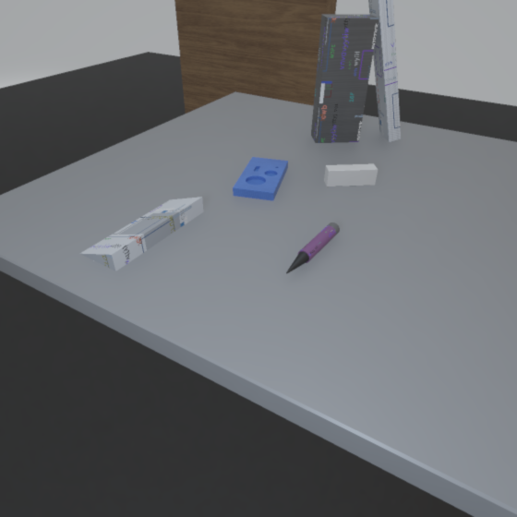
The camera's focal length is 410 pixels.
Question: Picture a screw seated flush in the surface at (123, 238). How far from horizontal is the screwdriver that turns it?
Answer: Approximately 69 deg.

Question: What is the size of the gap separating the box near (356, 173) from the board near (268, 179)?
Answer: Approximately 6.2 cm.

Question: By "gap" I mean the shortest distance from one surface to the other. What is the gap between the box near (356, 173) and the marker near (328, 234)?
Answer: Approximately 12.1 cm.

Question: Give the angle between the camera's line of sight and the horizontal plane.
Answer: Approximately 37 deg.

